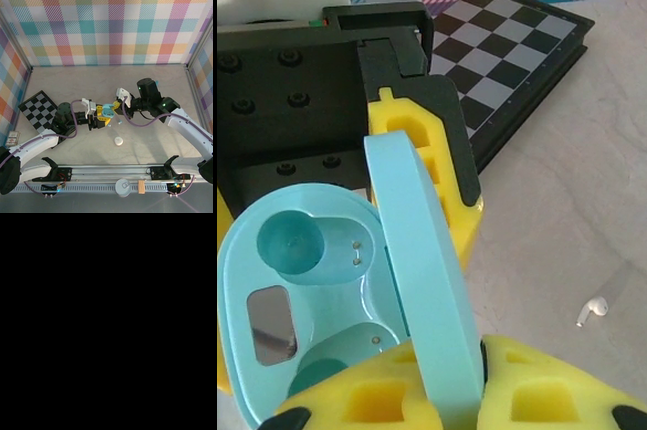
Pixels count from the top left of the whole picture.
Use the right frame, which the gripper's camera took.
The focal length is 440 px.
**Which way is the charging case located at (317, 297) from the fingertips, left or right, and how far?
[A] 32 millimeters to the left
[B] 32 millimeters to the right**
A

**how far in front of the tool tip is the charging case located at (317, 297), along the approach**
8 millimeters

